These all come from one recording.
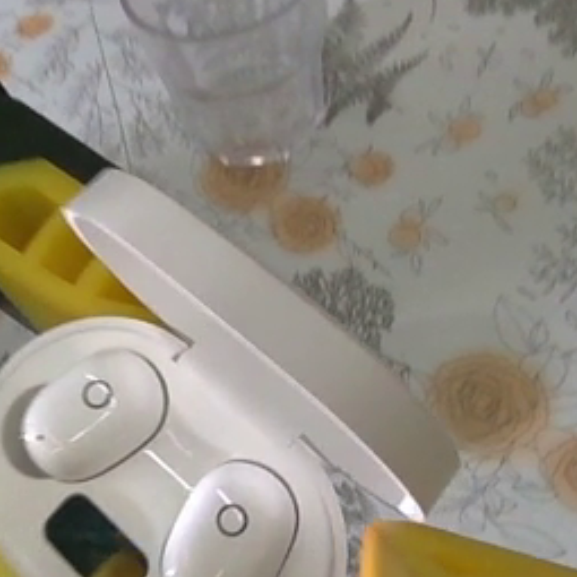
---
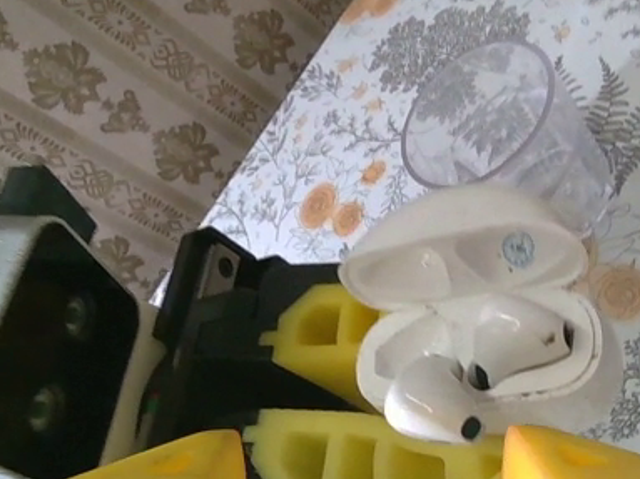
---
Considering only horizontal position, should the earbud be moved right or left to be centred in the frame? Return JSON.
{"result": "left"}
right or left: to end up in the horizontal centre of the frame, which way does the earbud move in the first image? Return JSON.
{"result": "right"}
